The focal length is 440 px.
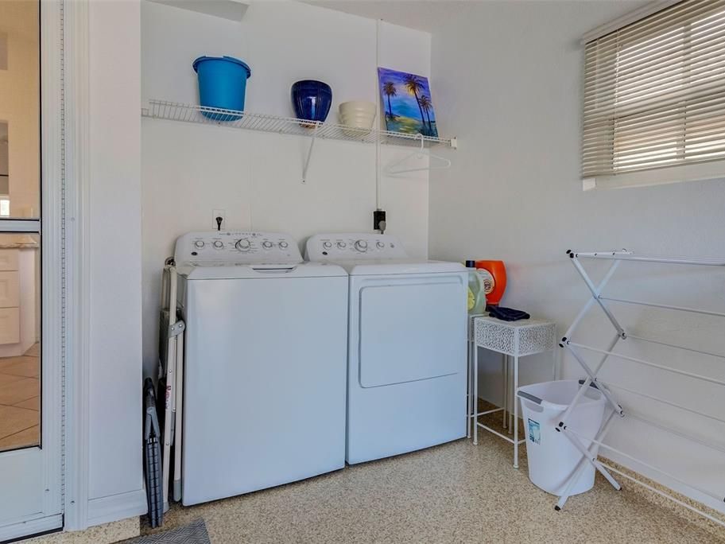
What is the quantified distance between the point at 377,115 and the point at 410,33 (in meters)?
0.66

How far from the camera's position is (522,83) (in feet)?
7.81

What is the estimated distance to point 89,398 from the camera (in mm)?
1609

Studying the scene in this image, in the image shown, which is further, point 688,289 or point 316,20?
point 316,20

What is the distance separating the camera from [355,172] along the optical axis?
2870mm

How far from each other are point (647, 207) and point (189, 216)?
2.18 m

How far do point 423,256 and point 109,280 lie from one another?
2.07 meters

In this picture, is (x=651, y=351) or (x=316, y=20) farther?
(x=316, y=20)

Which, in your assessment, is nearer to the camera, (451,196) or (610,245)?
(610,245)

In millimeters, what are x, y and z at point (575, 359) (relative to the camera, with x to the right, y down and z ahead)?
(949, 386, 1946)

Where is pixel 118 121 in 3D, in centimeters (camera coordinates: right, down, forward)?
(-89, -55, 162)

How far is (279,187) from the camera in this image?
2.61 m

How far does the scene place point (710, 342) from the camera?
1602 millimetres

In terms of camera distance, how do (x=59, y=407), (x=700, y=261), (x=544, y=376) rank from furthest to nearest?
(x=544, y=376)
(x=59, y=407)
(x=700, y=261)

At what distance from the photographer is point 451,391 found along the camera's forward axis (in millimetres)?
2295

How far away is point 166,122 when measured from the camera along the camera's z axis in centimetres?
232

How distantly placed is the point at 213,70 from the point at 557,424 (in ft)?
7.48

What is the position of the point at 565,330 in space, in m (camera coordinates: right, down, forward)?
(1.00, 0.29, 2.16)

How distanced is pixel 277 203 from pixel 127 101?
42.1 inches

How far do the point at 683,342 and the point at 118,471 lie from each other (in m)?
2.20

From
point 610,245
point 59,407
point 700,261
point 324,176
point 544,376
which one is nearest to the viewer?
point 700,261

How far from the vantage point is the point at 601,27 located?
6.38ft

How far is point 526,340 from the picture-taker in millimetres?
2088
